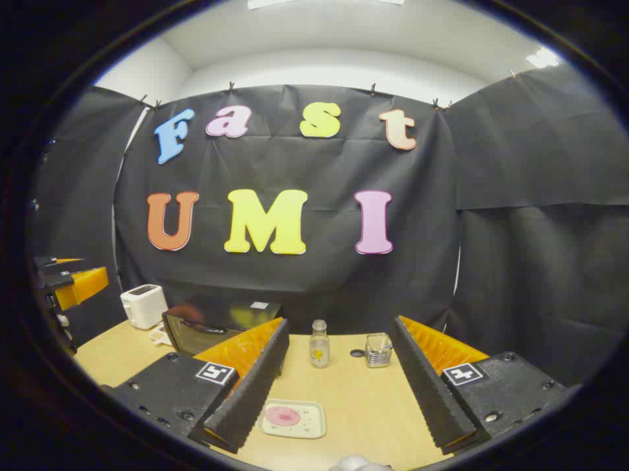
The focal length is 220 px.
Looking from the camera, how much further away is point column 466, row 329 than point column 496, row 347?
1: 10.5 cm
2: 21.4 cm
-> 2
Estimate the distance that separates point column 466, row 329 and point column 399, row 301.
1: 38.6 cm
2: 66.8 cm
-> 1
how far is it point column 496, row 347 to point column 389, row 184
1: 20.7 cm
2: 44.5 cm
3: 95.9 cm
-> 3
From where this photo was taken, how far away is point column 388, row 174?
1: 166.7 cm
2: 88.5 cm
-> 2
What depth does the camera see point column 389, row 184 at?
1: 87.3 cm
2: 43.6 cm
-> 1
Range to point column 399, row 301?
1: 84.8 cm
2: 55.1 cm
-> 1
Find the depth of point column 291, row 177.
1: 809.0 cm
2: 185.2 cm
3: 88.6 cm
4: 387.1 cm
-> 3
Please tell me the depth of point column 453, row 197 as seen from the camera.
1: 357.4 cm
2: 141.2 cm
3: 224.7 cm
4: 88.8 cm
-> 4
